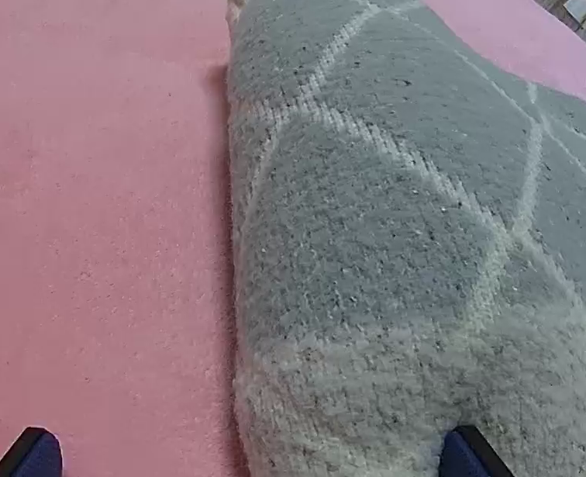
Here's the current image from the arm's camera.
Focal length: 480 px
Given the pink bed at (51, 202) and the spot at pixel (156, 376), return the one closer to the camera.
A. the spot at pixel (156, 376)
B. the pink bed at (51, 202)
A
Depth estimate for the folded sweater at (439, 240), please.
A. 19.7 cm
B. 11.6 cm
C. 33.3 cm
B
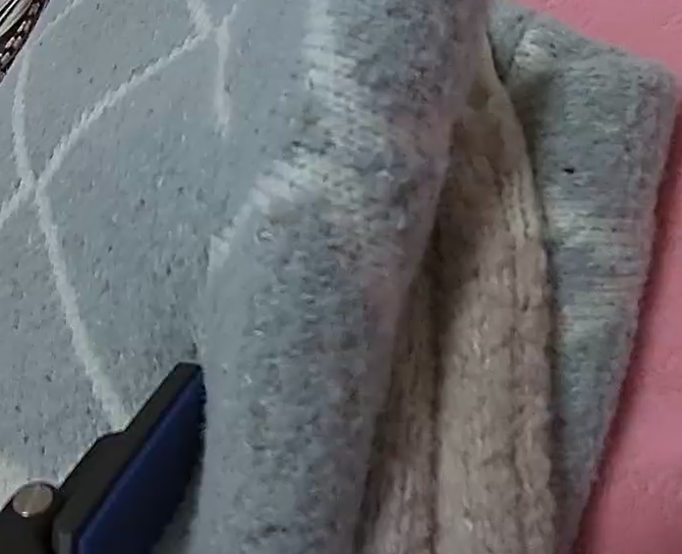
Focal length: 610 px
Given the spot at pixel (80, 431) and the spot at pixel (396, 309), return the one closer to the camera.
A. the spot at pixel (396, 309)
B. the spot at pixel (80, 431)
A
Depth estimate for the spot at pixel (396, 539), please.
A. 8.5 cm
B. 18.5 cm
A
